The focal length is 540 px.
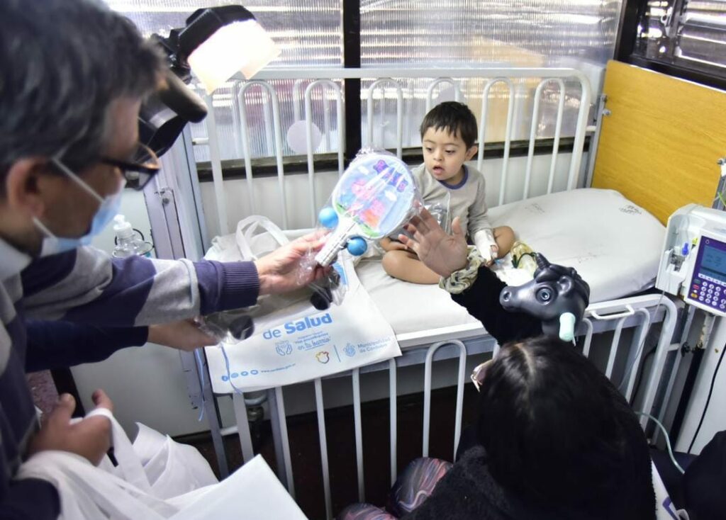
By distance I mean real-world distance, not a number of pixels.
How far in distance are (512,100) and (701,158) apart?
0.61 meters

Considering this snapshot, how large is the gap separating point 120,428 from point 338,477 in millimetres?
1179

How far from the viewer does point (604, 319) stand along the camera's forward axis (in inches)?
56.2

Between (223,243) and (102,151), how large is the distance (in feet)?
3.61

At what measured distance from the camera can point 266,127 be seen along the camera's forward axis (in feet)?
6.09

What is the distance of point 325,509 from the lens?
1.76m

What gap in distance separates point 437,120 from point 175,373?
3.97ft

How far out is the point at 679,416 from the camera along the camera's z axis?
5.35 feet

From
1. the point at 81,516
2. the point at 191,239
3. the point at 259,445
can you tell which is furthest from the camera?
the point at 259,445

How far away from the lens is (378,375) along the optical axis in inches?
83.4

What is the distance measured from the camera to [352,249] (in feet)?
3.39

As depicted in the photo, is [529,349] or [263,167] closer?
[529,349]

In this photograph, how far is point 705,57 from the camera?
1.71 metres

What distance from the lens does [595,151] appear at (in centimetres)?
213

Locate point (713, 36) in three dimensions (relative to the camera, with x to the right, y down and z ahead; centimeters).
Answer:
(108, -69, 167)

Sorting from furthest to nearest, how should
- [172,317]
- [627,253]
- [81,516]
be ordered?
1. [627,253]
2. [172,317]
3. [81,516]

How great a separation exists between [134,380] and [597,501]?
5.07 feet

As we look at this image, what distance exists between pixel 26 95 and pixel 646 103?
6.19 feet

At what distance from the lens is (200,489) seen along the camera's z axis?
3.46 feet

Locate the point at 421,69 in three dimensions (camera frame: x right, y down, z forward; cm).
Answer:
(19, -62, 178)

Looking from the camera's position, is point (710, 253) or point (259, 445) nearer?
point (710, 253)

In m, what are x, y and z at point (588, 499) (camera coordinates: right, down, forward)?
(0.31, 0.33, 0.74)

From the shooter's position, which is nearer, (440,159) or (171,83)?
(171,83)
